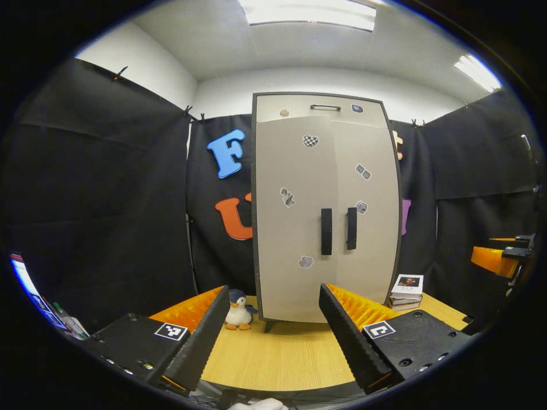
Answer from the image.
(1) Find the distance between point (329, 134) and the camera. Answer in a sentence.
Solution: Point (329, 134) sits about 41.4 cm away.
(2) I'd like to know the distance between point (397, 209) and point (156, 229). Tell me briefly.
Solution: Estimated: 107.0 cm.
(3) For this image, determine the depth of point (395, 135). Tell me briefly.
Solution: Roughly 103.1 cm.
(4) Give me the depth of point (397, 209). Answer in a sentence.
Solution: Point (397, 209) sits about 49.2 cm away.
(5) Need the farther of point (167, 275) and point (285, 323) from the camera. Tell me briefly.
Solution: Farther: point (167, 275)
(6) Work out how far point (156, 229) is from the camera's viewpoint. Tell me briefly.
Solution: Maybe 80.3 cm.
